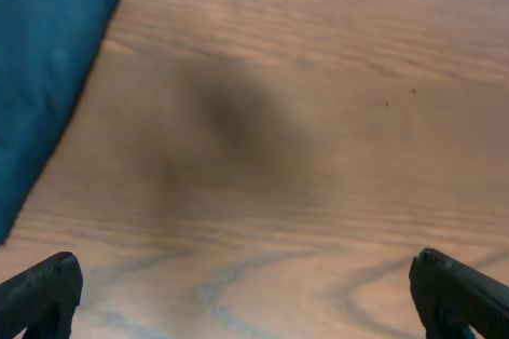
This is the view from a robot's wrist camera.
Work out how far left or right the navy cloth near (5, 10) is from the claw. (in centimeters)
Left 20 centimeters.
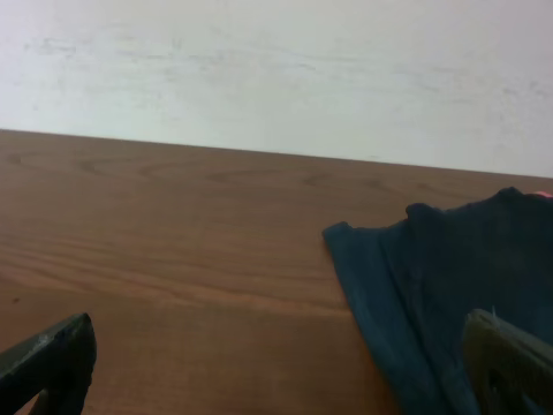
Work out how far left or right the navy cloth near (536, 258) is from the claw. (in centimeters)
Right 26 centimeters.
